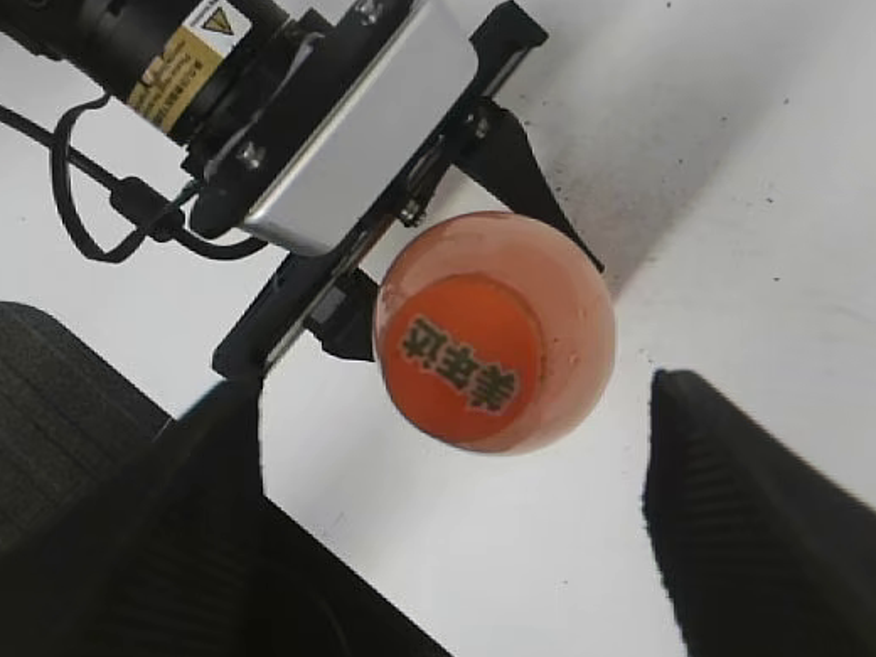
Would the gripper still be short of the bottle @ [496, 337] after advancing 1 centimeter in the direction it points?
yes
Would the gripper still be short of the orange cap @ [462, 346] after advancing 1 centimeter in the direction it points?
yes
